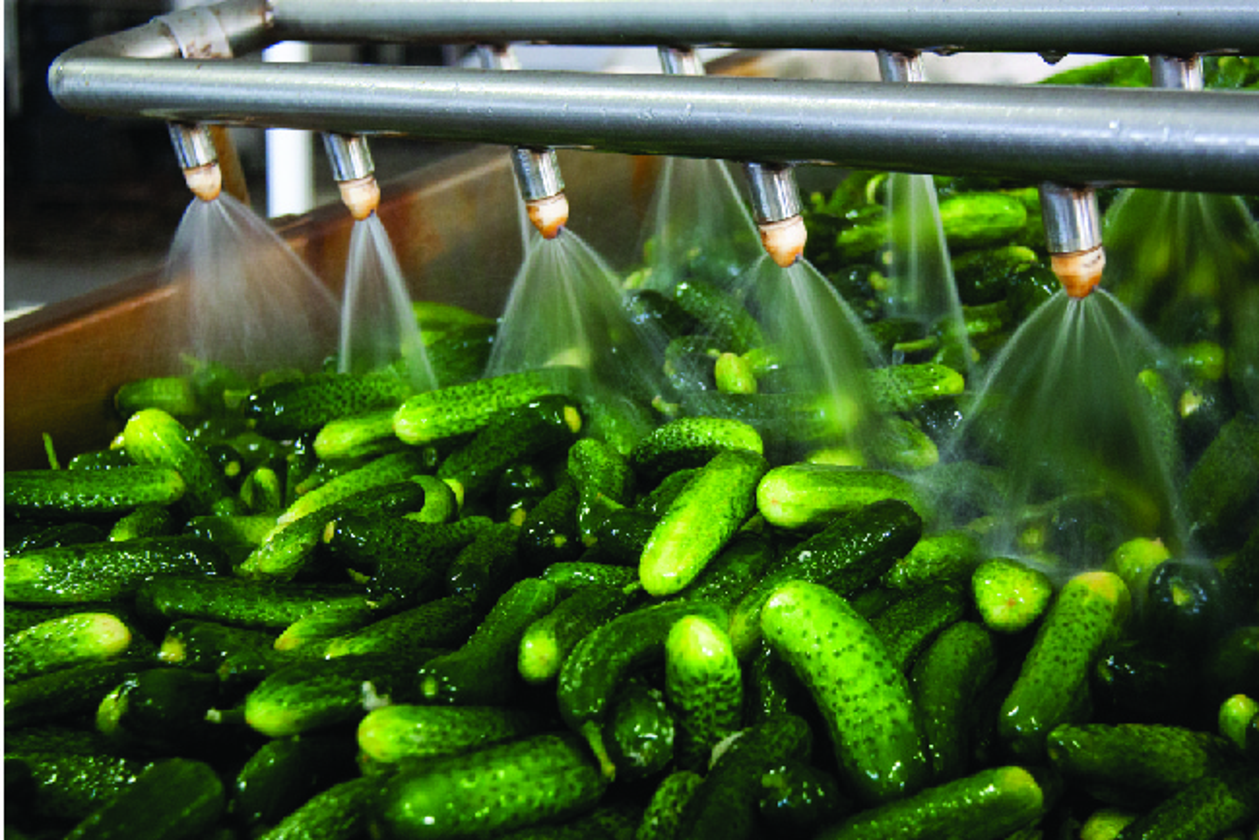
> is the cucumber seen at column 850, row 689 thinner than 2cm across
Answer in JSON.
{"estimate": false}
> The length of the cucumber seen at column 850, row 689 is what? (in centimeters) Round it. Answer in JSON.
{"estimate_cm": 10}
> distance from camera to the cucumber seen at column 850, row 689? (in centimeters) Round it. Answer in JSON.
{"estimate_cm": 77}
